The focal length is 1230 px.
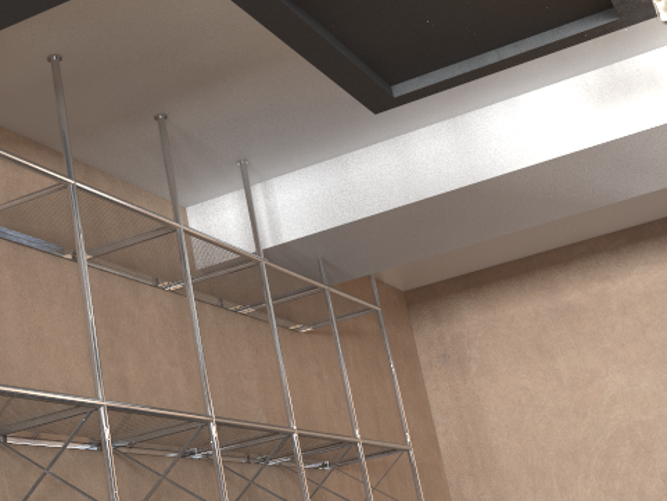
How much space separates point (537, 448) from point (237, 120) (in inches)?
127

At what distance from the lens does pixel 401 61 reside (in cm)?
234

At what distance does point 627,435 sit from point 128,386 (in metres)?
3.26

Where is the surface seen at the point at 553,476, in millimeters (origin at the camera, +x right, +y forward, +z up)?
(1088, 6370, -1120)

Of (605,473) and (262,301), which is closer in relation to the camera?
(262,301)

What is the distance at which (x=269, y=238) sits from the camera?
4392 mm

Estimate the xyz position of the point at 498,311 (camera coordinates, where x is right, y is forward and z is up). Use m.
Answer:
(0.86, 6.63, -0.32)

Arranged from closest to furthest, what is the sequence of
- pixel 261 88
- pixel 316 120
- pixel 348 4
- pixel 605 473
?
pixel 348 4, pixel 261 88, pixel 316 120, pixel 605 473

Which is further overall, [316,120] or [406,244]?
[406,244]

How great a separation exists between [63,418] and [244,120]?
1.27m

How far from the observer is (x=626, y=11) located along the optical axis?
2270 millimetres

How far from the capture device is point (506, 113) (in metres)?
4.14

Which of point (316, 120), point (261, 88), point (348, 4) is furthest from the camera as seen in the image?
point (316, 120)

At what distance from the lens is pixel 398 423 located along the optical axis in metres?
6.11

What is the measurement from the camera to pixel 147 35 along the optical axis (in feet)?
10.4

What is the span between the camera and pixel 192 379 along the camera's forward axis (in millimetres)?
4212

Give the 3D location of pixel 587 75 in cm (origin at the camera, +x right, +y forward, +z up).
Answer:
(82, 406, 57)

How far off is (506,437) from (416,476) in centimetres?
165

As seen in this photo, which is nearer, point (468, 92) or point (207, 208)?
point (468, 92)

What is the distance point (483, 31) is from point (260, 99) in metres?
1.53

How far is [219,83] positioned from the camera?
3559 millimetres

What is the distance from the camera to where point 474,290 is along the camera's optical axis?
22.0 ft

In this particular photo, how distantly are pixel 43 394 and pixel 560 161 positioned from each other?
6.77ft
